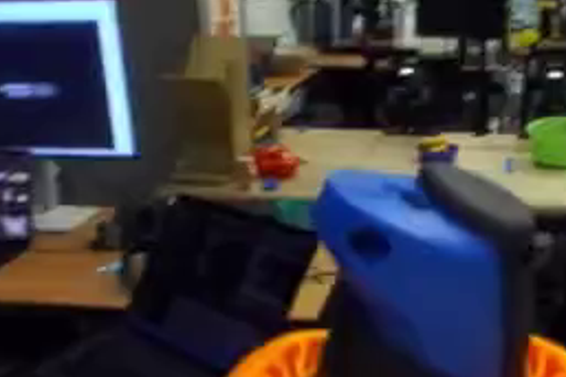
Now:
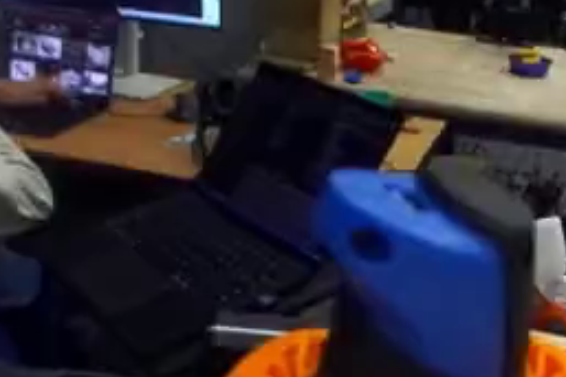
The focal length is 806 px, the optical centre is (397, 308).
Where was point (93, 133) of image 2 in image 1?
[18, 273]
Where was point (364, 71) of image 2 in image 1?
[280, 178]
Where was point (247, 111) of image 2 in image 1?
[169, 242]
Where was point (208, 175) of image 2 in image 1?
[137, 306]
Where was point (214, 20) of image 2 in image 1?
[127, 150]
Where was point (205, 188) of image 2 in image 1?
[136, 320]
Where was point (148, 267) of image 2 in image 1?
out of view
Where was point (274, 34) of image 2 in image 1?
[188, 152]
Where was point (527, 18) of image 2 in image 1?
[430, 108]
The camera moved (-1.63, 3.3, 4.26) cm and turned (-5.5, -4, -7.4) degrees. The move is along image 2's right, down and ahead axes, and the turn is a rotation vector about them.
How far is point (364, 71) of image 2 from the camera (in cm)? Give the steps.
In image 1: (280, 178)
Lens distortion: small
Corrected for the turn = (280, 178) rotated by (5.5, 4, 7.4) degrees = (358, 88)
Disparity in y = 88 - 71 = 17 px
Pixels from centre = 88 - 308 = -220 px
Depth = (focal length · move down - pixels from centre · move ahead) / disparity = (806 · 3.3 - (-220) · 4.26) / 17 = (2659.8 - (-937.2)) / 17 = 3597 / 17 = 211.6 cm
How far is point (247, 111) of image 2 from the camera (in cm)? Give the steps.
In image 1: (169, 242)
Lens distortion: small
Corrected for the turn = (169, 242) rotated by (5.5, 4, 7.4) degrees = (241, 140)
Disparity in y = 140 - 111 = 29 px
Pixels from centre = 140 - 308 = -168 px
Depth = (focal length · move down - pixels from centre · move ahead) / disparity = (806 · 3.3 - (-168) · 4.26) / 29 = (2659.8 - (-715.68)) / 29 = 3375.48 / 29 = 116.4 cm
